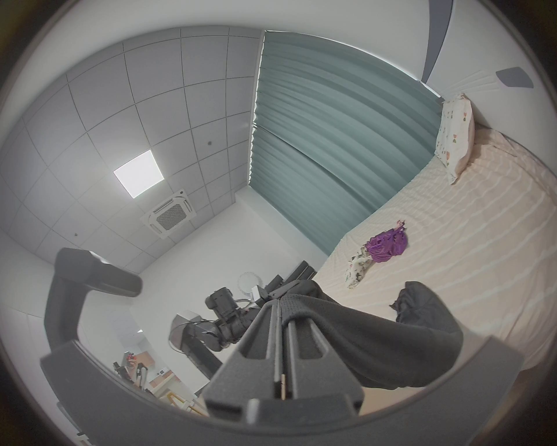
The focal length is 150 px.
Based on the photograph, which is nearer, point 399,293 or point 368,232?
point 399,293

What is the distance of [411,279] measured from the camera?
42.2 cm

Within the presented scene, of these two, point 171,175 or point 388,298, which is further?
point 171,175

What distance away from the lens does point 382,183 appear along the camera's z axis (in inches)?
64.46

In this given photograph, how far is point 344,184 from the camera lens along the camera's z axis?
6.767ft

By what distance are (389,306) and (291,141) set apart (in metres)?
2.425

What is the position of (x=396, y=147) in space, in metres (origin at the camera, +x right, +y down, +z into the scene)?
(1.308, -0.830, 1.276)

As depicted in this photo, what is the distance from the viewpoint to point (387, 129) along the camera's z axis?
4.049 feet

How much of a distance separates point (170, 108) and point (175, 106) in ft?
0.231

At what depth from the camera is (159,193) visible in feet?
6.632

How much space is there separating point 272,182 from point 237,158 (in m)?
0.919

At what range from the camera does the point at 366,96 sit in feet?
3.793

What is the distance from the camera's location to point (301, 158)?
2307 millimetres

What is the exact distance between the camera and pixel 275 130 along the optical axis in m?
2.282

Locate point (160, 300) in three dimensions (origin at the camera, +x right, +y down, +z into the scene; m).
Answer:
(-2.652, 1.729, 2.616)

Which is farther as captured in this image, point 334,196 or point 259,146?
point 259,146

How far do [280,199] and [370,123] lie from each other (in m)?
2.359

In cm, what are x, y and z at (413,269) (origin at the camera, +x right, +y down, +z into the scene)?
(52.6, 18.0, 44.3)

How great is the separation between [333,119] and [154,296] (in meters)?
4.697

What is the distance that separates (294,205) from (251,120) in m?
1.902

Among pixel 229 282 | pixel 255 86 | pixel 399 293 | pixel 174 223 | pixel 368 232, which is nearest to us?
pixel 399 293

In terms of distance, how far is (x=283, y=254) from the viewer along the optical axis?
11.579ft

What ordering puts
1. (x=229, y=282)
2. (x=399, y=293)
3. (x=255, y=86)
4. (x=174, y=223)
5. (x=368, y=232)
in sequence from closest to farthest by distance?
(x=399, y=293), (x=368, y=232), (x=255, y=86), (x=174, y=223), (x=229, y=282)
